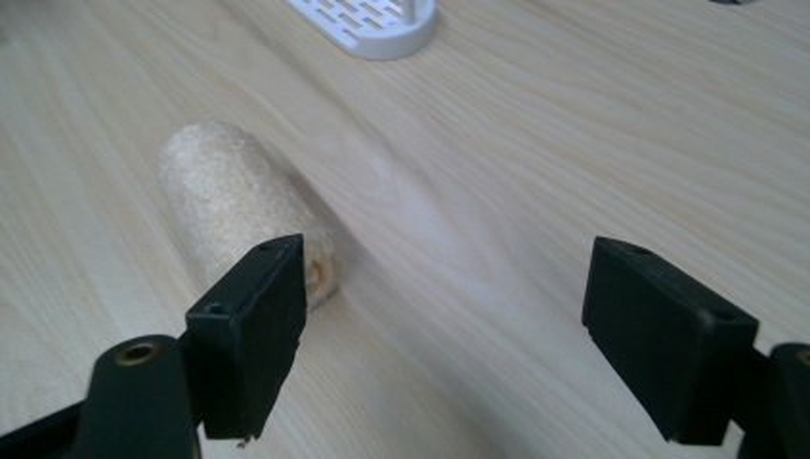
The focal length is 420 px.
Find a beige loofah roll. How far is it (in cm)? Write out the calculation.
Position in the image: (237, 203)
Opposite edges: (195, 259), (289, 185)
Apparent size = √((289 - 195)² + (259 - 185)²) = 120 px
True size ≈ 4.4 cm
Distance from the camera = focal length · true size / apparent size = 420 · 4.4 / 120 = 15.4 cm
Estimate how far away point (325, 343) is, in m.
0.171
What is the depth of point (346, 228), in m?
0.198
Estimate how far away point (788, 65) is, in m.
0.241
